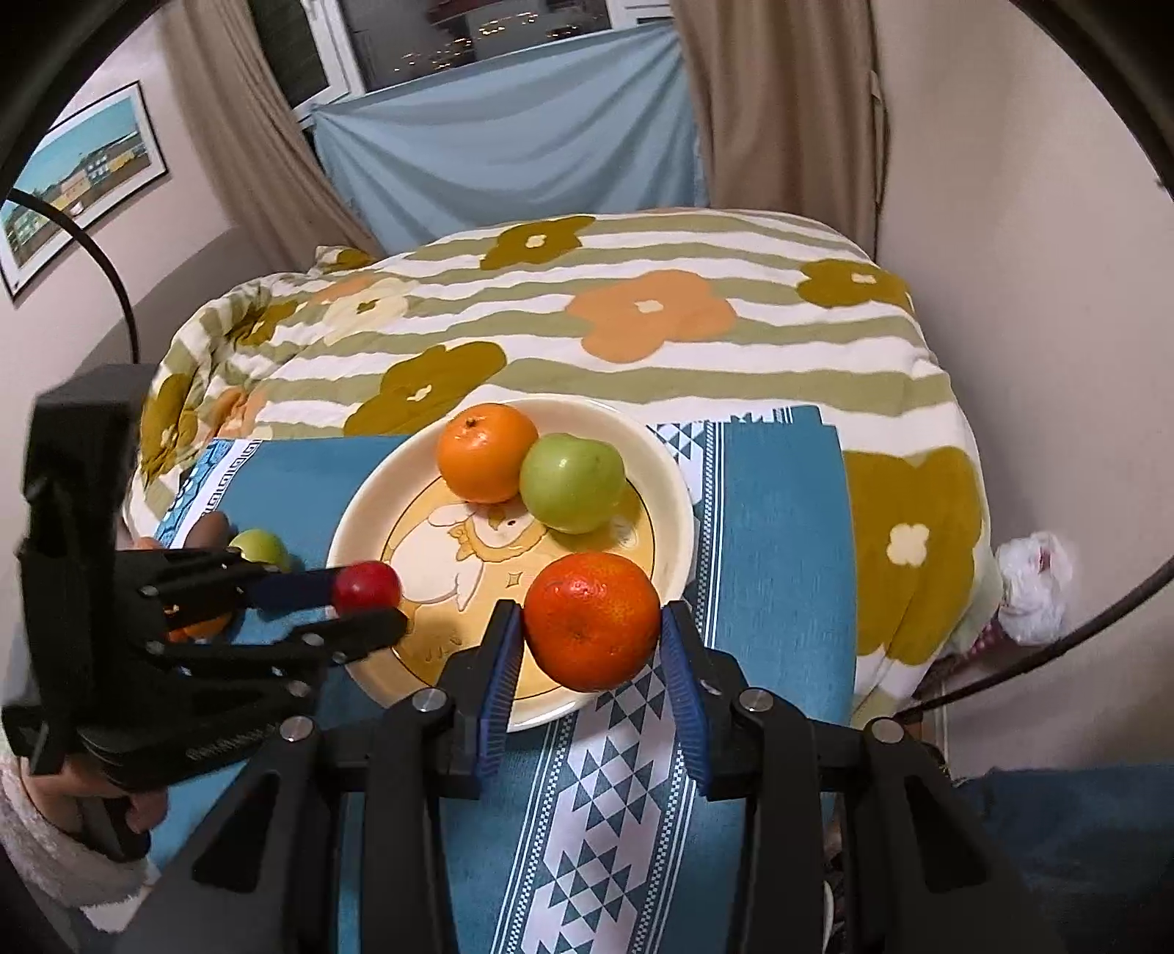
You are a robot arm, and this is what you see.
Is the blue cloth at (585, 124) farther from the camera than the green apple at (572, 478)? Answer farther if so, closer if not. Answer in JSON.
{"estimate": "farther"}
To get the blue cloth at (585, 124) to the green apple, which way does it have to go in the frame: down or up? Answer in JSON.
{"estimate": "down"}
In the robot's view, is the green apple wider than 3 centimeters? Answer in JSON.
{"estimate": true}
